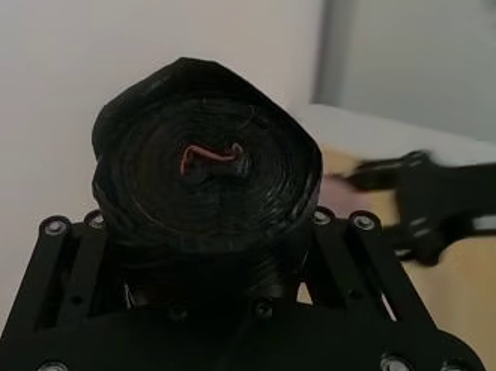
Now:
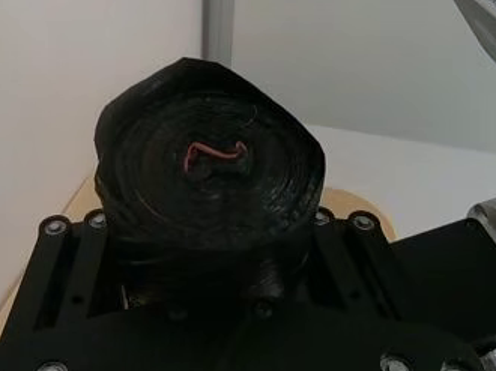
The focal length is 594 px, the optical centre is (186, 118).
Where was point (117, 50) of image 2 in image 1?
[247, 40]
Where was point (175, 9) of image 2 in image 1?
[298, 10]
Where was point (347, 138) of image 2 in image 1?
[458, 146]
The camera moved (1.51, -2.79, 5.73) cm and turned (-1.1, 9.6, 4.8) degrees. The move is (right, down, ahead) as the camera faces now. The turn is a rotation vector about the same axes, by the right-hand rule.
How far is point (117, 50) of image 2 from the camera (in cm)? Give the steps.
In image 1: (247, 40)
Lens distortion: small
Corrected for the turn = (247, 40) rotated by (1.1, -9.6, -4.8) degrees = (140, 28)
Parallax in x = 140 − 117 = 23 px
Pixels from centre = 140 − 186 = -46 px
Depth = (focal length × move right − pixels from centre × move ahead) / parallax = (594 × 1.51 − (-46) × 5.73) / 23 = (896.94 − (-263.58)) / 23 = 1160.52 / 23 = 50.5 cm
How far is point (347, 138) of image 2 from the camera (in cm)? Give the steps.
In image 1: (458, 146)
Lens distortion: small
Corrected for the turn = (458, 146) rotated by (1.1, -9.6, -4.8) degrees = (346, 116)
Parallax in y = 116 − 138 = -22 px
Pixels from centre = 116 − 118 = -2 px
Depth = (focal length × move down − pixels from centre × move ahead) / parallax = (594 × (-2.79) − (-2) × 5.73) / (-22) = (-1657.26 − (-11.46)) / (-22) = -1645.8 / (-22) = 74.8 cm
